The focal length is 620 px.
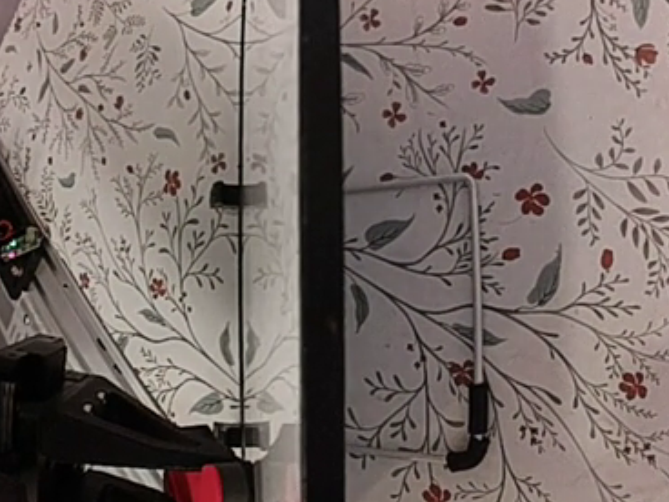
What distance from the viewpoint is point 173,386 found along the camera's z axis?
0.427 m

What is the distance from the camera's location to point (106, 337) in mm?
468

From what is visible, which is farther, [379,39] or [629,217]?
[379,39]

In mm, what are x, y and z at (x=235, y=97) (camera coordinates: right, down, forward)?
(-67, -103, 406)

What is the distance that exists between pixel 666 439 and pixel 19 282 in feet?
1.756

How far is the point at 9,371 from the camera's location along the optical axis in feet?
0.709

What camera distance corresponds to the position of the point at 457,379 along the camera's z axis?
0.317 meters

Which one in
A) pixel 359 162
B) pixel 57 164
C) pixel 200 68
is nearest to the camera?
pixel 359 162

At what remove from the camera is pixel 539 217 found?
0.297m

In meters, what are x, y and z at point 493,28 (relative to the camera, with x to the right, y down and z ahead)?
(0.086, -0.118, 0.310)

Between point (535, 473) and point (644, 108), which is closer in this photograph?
point (644, 108)

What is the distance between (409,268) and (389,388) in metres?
0.067

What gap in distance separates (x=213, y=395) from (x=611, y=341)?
0.256 m

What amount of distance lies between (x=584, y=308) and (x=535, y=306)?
0.99 inches

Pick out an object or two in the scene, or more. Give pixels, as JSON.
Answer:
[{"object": "wire stand", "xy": [477, 330]}]

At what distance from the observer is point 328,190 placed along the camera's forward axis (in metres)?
0.080

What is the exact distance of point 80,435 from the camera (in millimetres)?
221

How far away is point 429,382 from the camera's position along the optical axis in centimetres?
32.5
